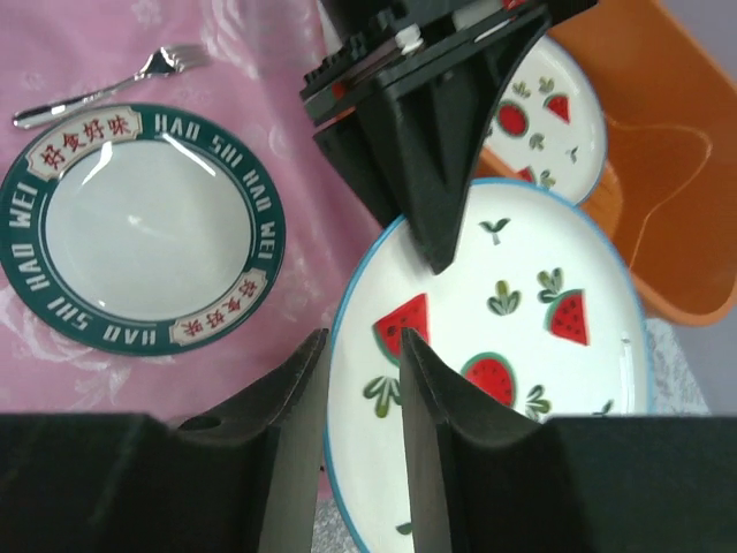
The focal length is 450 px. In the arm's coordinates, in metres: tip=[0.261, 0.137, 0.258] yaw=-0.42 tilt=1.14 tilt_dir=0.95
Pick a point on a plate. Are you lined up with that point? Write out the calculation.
Plate: pixel (144, 230)
Spot straight below the gripper: (252, 366)
Gap right in the image ≈ -0.090 m
Gap up in the image ≈ 0.103 m
Image right, in the arm's axes = (cos(yaw), sin(yaw)) = (cos(-0.42), sin(-0.42)) = (0.913, -0.408)
Image up, in the arm's axes = (-sin(yaw), cos(yaw)) = (0.408, 0.913)
Move = gap right * image right + gap up * image up = -0.090 * (0.913, -0.408) + 0.103 * (0.408, 0.913) = (-0.040, 0.131) m
Target = tip + move = (0.261, 0.137) + (-0.040, 0.131) = (0.221, 0.268) m
Distance to move = sqrt((-0.040)^2 + 0.131^2) = 0.137 m
Lined up (within 0.02 m)? 0.137 >= 0.02, so no
